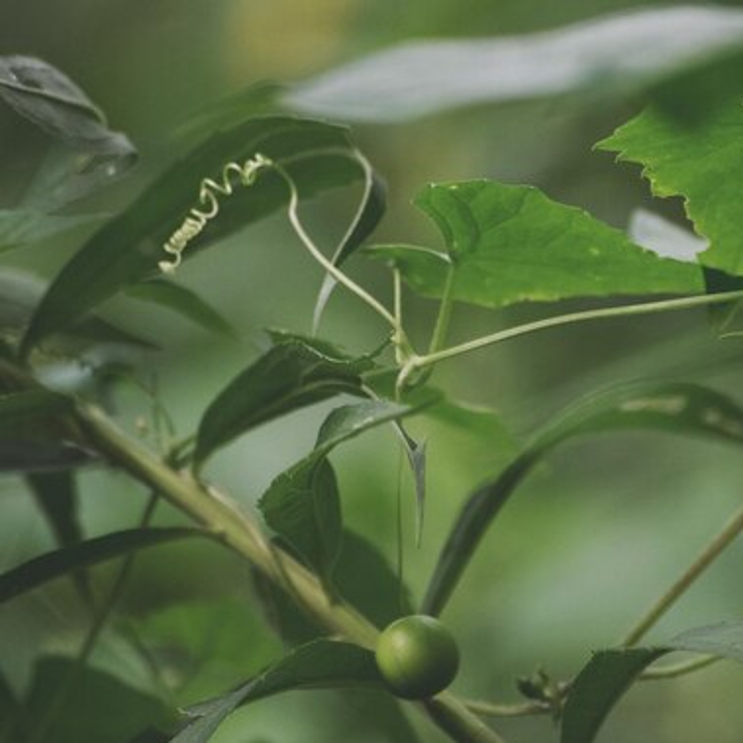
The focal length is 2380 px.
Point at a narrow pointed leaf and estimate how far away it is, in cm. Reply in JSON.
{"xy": [183, 195], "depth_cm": 39.9}
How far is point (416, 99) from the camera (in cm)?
27.1
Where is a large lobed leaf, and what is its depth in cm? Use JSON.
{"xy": [528, 251], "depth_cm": 38.7}
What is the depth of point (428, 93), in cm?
27.2
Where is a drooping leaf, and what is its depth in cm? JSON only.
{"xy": [575, 424], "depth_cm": 41.4}
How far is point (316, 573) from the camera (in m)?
0.391
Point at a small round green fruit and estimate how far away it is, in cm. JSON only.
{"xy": [416, 657], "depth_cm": 34.8}
